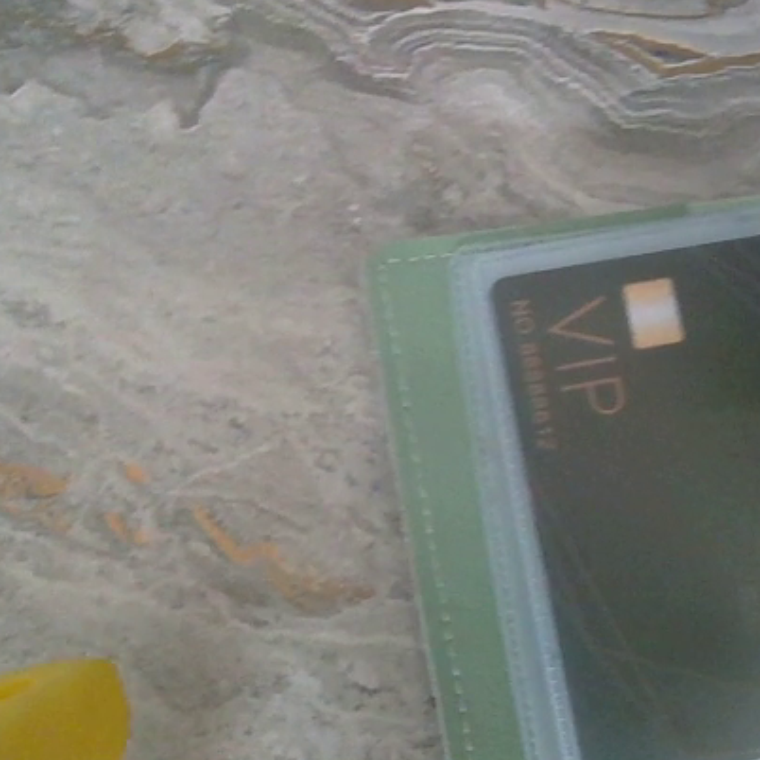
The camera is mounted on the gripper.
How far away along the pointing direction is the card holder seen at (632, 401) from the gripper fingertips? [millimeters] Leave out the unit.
44
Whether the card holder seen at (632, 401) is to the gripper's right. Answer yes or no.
yes
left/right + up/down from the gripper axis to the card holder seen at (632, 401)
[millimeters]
right by 23 and up by 22
